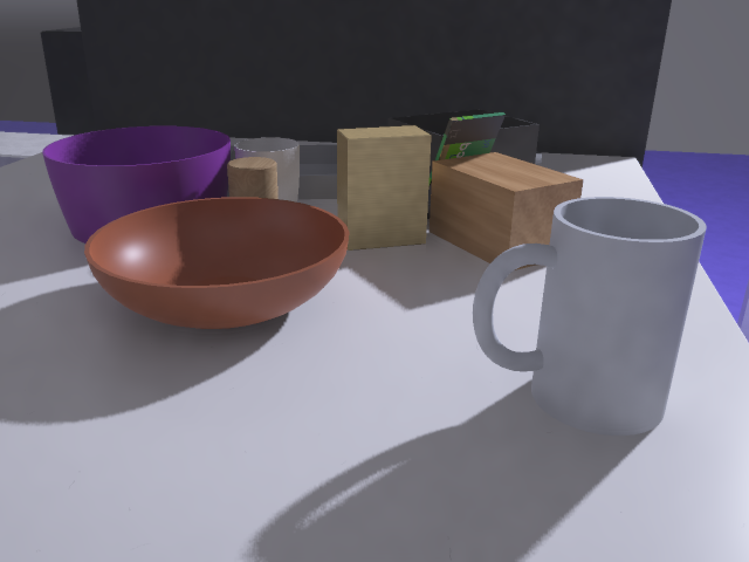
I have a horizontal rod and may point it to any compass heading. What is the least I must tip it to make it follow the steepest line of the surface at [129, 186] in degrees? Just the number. 84
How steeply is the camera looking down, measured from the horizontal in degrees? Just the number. 24
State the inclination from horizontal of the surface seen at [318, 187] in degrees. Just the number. 90
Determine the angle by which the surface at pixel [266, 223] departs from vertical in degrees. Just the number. 28
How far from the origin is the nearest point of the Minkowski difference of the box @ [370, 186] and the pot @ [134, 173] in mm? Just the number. 98
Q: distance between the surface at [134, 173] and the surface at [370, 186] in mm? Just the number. 184
